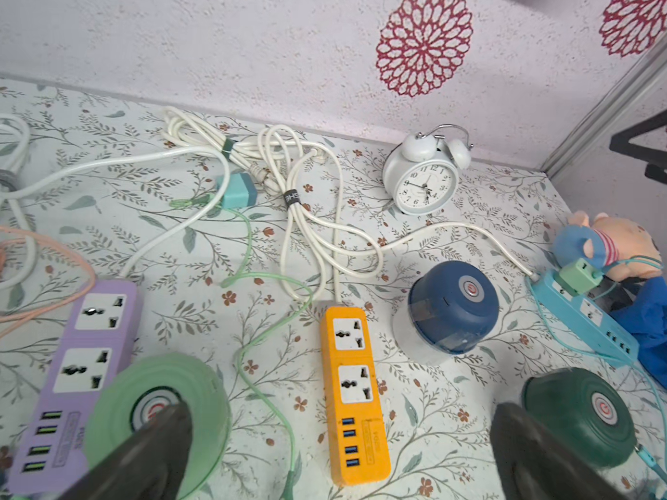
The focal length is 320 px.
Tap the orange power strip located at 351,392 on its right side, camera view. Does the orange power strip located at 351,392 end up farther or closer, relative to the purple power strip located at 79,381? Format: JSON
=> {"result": "closer"}
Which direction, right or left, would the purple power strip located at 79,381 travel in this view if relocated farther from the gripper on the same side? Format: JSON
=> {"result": "left"}
